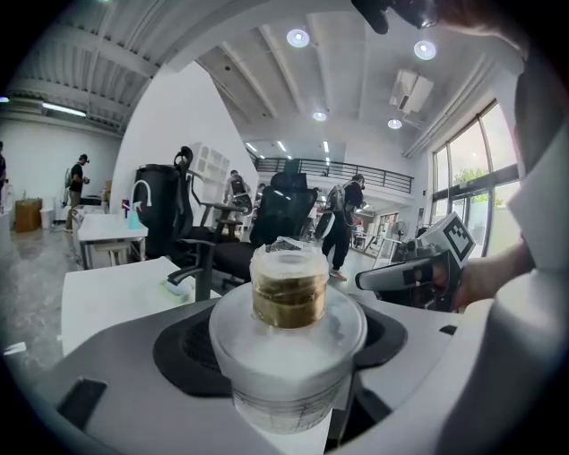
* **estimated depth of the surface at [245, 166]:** 4005 millimetres
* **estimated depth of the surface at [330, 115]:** 4789 millimetres
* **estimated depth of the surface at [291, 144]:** 5790 millimetres
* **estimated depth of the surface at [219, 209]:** 981 millimetres
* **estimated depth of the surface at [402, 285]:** 124 millimetres
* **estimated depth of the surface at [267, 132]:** 5792 millimetres
